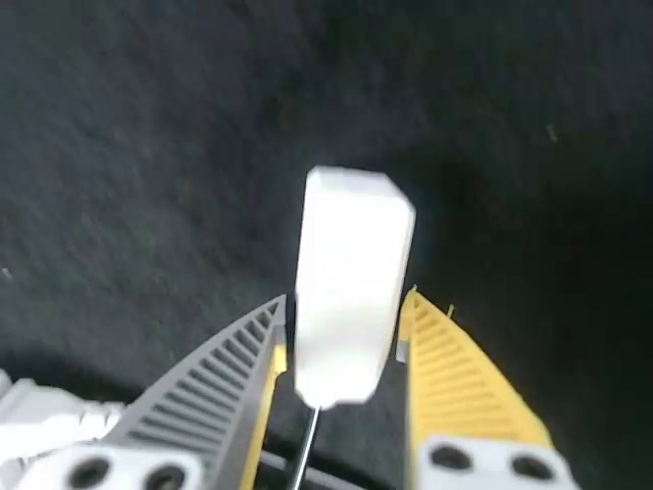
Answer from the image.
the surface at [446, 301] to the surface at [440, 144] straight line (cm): 4
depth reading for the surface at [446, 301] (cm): 13
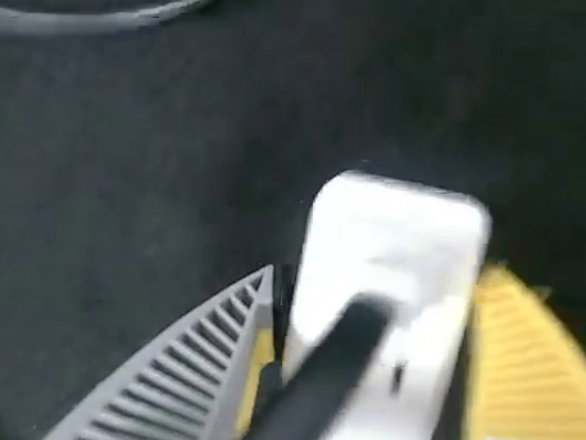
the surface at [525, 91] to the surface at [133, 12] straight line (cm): 8
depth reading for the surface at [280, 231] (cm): 12
